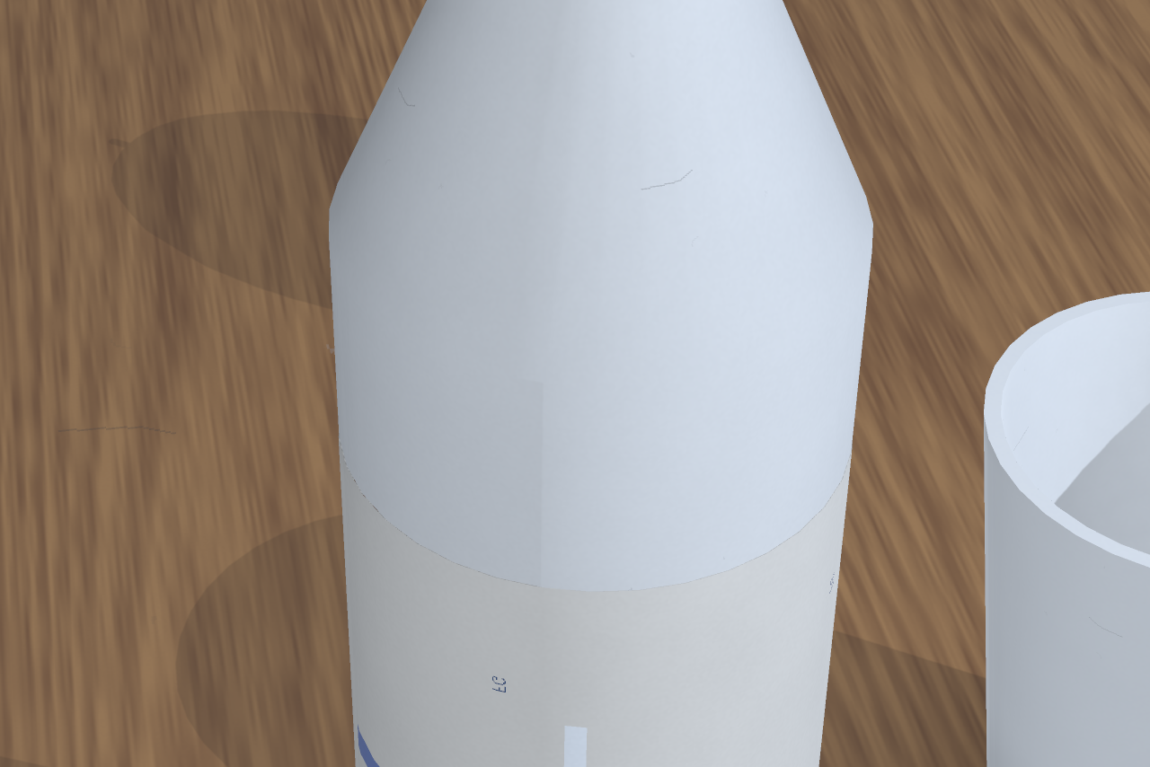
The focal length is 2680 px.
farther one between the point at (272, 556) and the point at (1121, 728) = the point at (272, 556)
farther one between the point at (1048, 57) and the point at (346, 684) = the point at (1048, 57)
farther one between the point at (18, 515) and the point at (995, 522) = the point at (18, 515)
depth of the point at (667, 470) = 14 in
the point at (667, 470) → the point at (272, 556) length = 10 in
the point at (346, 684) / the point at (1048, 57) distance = 12 in
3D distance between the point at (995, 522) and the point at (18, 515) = 9 in
